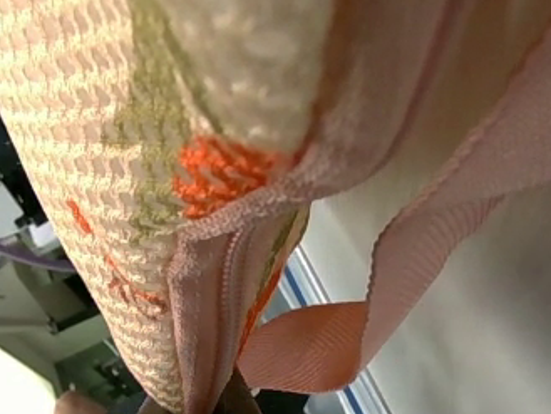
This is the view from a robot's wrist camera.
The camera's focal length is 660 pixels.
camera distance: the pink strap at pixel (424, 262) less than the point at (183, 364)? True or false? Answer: False
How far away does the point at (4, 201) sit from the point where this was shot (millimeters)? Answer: 426
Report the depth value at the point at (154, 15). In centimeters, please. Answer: 6.1
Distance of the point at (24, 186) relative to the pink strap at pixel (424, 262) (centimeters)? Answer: 34.8
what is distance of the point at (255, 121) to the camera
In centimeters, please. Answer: 6.4
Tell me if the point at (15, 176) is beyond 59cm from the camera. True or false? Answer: False
